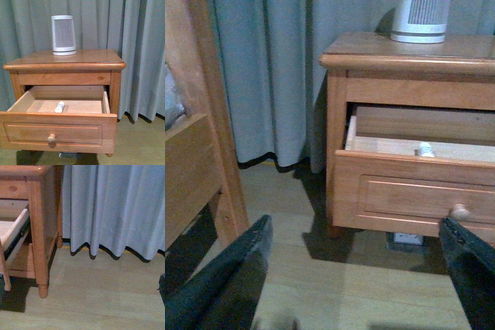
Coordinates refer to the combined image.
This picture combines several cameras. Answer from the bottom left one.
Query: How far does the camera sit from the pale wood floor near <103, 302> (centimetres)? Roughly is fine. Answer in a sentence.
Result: The camera sees the pale wood floor near <103, 302> at a depth of 77 centimetres.
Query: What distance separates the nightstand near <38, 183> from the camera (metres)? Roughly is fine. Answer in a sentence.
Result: In camera coordinates, the nightstand near <38, 183> has a depth of 0.48 metres.
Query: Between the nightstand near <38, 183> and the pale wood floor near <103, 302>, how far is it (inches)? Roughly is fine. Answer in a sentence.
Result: The Euclidean distance from the pale wood floor near <103, 302> to the nightstand near <38, 183> measures 20 inches.
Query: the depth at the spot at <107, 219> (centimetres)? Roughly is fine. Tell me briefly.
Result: The spot at <107, 219> sits 92 centimetres from the camera.
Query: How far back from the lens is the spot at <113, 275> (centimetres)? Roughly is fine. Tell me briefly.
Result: The spot at <113, 275> is at a depth of 90 centimetres.
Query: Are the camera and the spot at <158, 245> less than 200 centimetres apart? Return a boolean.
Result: true
